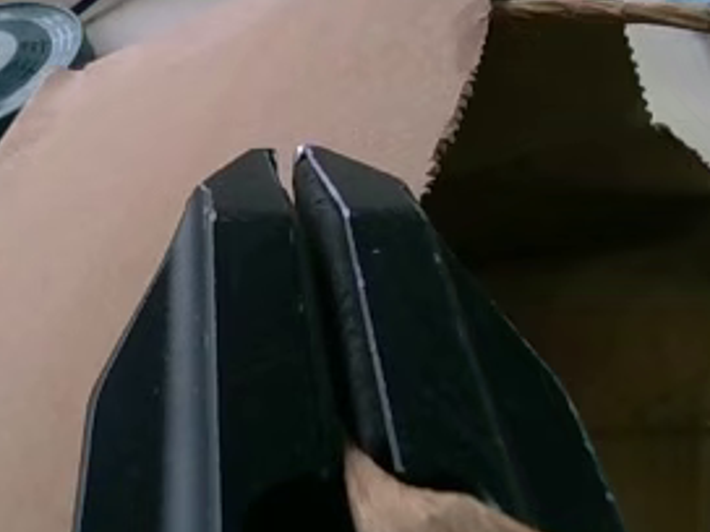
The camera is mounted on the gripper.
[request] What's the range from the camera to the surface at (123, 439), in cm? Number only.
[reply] 6.3
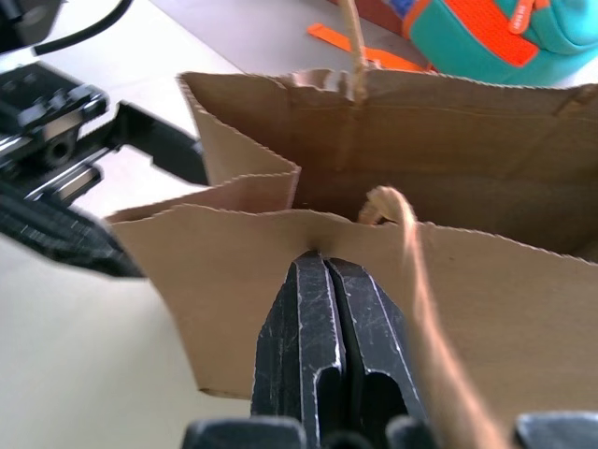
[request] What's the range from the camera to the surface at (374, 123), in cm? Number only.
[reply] 12.3
